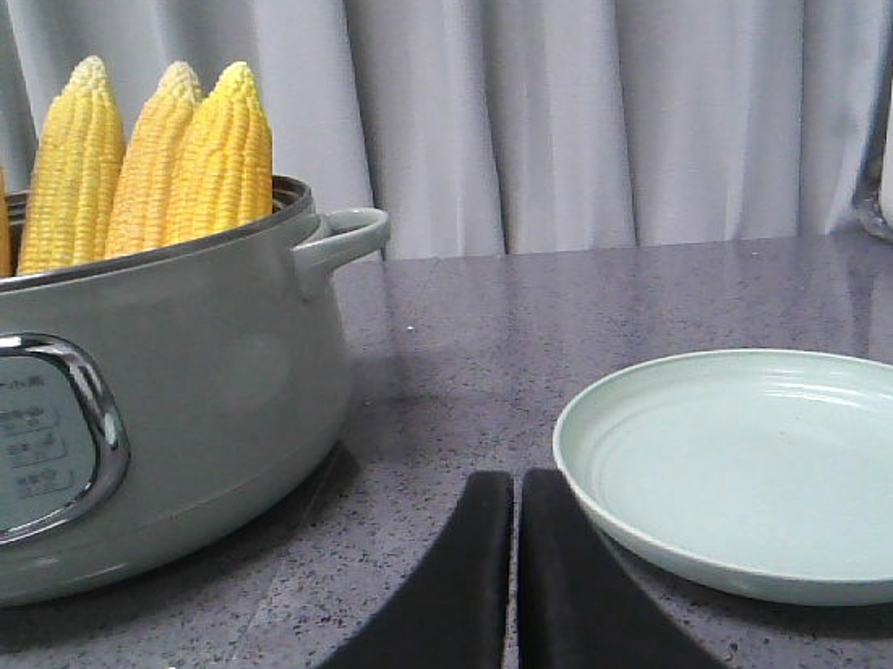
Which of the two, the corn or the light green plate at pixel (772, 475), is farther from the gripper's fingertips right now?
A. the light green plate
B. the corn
B
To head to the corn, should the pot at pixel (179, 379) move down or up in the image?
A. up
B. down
A
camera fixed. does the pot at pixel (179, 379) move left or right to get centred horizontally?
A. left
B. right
B
